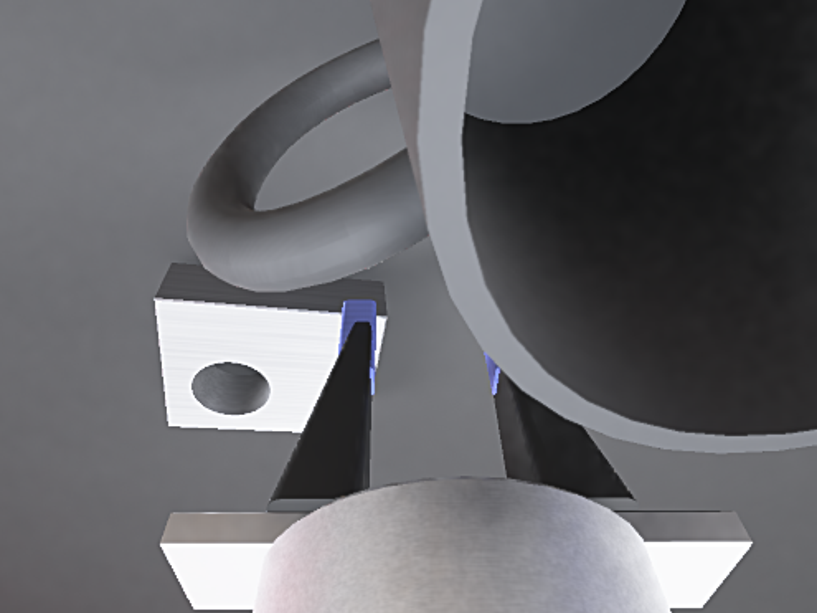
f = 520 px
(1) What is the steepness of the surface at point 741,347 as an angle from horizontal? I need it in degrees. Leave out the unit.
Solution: 90
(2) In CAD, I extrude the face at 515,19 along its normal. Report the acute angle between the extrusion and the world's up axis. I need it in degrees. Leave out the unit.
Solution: 0
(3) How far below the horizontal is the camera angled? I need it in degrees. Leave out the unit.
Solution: 50
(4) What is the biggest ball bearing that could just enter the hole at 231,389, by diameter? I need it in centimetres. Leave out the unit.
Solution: 2.5
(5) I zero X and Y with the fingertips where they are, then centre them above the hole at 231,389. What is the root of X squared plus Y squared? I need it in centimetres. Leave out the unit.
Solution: 7.1
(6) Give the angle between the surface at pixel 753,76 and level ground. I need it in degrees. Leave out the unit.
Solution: 90
